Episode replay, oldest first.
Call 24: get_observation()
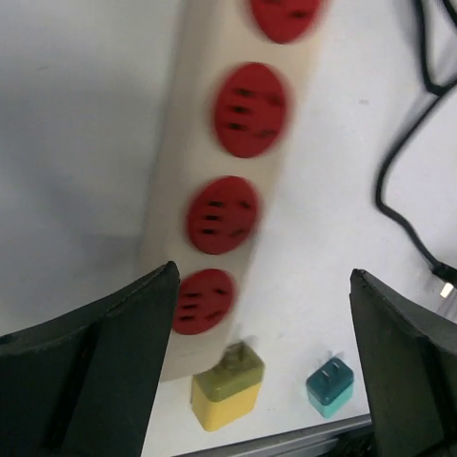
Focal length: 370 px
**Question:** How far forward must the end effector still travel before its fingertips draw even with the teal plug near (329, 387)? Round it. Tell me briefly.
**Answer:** Close to 3 centimetres.

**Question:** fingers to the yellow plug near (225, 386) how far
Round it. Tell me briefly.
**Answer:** About 11 centimetres straight-line.

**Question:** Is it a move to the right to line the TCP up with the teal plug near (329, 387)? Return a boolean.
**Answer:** True

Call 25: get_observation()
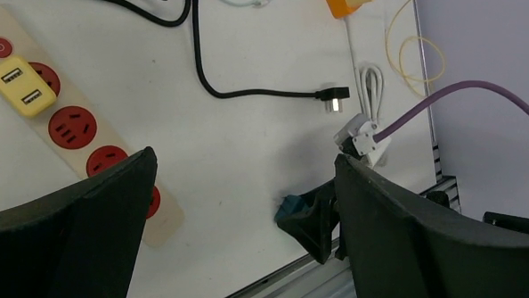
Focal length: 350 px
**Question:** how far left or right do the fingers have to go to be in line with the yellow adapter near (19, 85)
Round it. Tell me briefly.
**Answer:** Approximately 16 centimetres to the left.

